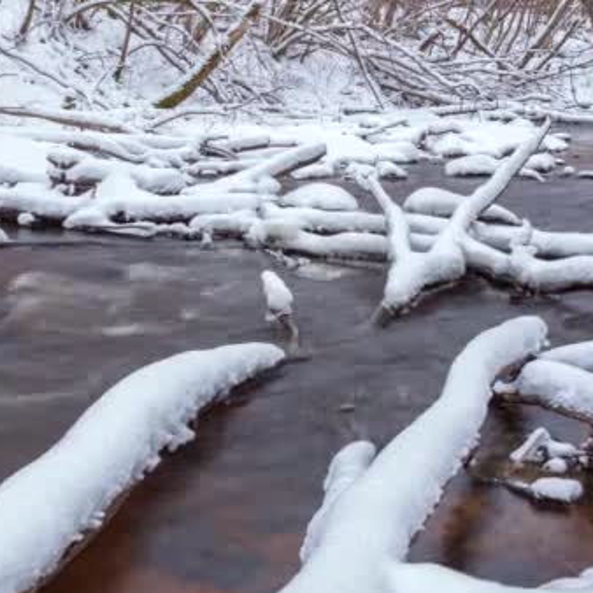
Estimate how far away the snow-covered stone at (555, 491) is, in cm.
254.5
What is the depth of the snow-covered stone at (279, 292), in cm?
385.5
